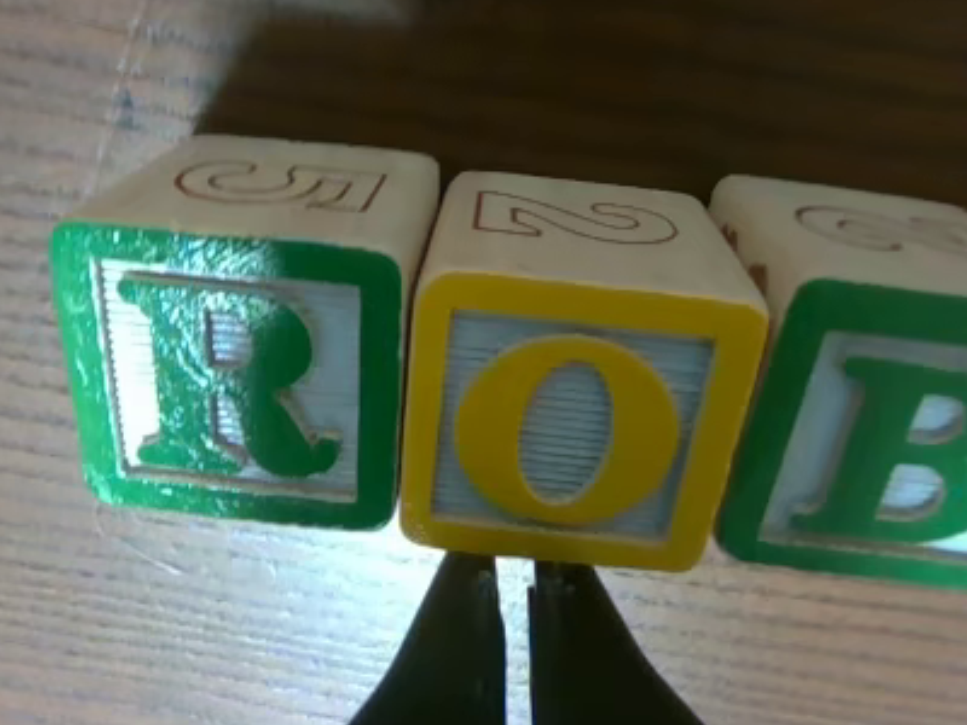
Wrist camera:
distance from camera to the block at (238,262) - 6 cm.
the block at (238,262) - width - 3 cm.
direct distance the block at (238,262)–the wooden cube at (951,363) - 6 cm.
